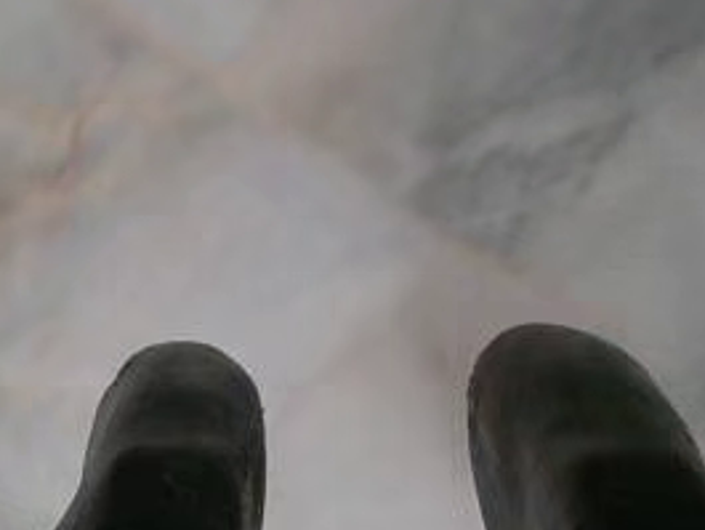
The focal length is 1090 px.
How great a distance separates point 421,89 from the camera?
0.627 metres

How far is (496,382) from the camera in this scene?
96 mm

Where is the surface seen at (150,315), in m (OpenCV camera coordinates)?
(-0.120, 0.030, 0.638)

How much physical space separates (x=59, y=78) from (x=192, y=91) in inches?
3.20

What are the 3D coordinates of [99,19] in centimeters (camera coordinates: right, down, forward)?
(-15.0, -14.4, 64.3)

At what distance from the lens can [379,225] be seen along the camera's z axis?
24.73 inches

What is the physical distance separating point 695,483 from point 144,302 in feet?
1.912

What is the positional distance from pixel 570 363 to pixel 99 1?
0.599 m

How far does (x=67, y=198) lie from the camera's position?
64.2 cm

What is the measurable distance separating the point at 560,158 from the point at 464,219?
2.48 inches

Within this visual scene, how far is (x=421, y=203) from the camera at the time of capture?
62.6 cm

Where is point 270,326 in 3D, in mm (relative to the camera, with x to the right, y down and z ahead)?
(-49, 36, 632)

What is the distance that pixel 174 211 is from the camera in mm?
637

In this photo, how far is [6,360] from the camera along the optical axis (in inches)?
25.37

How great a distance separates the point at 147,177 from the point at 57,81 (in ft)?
0.261

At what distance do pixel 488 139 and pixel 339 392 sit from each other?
16.7 centimetres

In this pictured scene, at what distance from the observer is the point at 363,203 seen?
2.063 feet

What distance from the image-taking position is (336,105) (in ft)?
2.069
